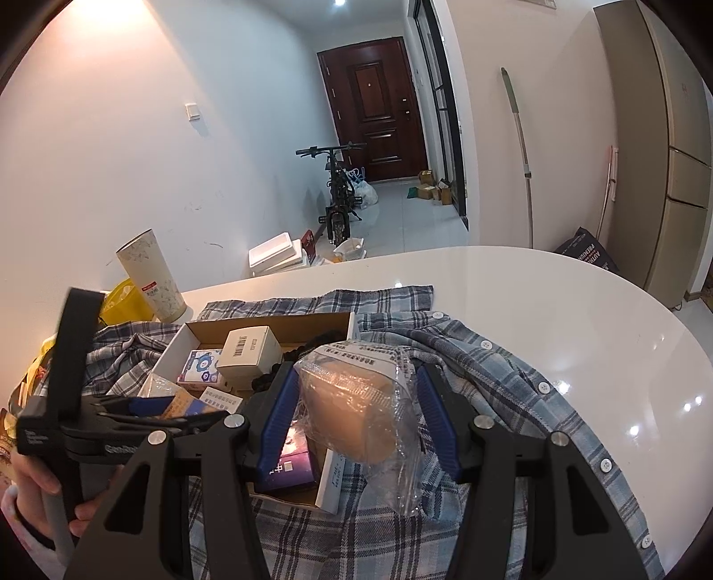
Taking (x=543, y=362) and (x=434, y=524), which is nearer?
(x=434, y=524)

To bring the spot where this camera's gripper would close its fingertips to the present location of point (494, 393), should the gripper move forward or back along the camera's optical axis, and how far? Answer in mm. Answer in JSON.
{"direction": "forward", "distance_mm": 47}

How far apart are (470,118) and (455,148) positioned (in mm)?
1077

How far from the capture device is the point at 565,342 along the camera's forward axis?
226 millimetres

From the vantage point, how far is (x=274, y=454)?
0.237 ft

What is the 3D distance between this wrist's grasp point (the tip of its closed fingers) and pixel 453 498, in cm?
11.3

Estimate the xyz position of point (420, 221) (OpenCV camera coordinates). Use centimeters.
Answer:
(59.7, -69.9, 237.4)

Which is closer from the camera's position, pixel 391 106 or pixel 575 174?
pixel 575 174

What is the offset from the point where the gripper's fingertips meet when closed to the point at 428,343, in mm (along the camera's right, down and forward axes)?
(65, 5, 113)

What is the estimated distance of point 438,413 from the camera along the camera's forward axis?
0.08 metres

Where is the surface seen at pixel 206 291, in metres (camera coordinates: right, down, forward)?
(-0.297, -0.013, 0.490)

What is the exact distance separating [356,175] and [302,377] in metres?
2.86

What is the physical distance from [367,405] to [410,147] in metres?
4.00

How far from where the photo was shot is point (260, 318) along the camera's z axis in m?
0.29

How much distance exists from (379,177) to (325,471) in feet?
13.20

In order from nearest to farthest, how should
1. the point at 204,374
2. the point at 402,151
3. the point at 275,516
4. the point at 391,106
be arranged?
the point at 275,516
the point at 204,374
the point at 391,106
the point at 402,151

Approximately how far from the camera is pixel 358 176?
8.849 ft

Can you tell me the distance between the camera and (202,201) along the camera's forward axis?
105.9cm

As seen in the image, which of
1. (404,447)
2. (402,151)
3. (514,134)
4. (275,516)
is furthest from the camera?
(402,151)

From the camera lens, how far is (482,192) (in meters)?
1.19

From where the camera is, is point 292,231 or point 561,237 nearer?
point 561,237

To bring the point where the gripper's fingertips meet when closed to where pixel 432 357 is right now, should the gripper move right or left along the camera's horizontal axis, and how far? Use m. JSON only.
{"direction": "right", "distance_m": 0.066}

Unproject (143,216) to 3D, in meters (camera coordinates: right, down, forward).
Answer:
(-0.763, -0.293, 0.736)

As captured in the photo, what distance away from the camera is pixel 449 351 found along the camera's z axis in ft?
0.73

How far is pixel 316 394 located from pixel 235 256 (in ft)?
4.47

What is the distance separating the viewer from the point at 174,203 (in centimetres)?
89.0

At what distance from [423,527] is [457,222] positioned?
2.38m
